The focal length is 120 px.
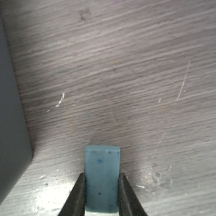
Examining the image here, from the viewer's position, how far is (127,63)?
0.297ft

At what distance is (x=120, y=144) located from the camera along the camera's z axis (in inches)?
3.71

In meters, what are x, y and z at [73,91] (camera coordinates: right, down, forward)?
(-0.026, -0.011, 0.093)

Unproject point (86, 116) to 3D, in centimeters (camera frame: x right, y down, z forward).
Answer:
(-1.7, 0.6, 9.4)

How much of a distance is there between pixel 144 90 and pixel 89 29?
5.8 cm

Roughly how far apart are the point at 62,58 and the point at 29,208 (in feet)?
0.382

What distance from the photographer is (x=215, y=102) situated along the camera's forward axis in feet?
0.297

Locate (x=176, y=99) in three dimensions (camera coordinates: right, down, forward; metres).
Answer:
(0.050, -0.006, 0.091)

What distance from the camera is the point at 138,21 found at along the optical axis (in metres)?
0.088

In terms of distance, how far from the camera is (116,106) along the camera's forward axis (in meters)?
0.093

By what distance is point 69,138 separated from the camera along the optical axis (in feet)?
0.311

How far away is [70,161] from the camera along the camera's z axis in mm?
96

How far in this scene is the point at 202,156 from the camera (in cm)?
9.3

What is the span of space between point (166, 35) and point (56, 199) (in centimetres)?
14.5

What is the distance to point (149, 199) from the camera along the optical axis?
0.096 meters

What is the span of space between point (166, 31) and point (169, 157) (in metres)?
0.086

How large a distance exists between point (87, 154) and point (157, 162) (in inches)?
2.10

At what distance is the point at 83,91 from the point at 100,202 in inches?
2.93
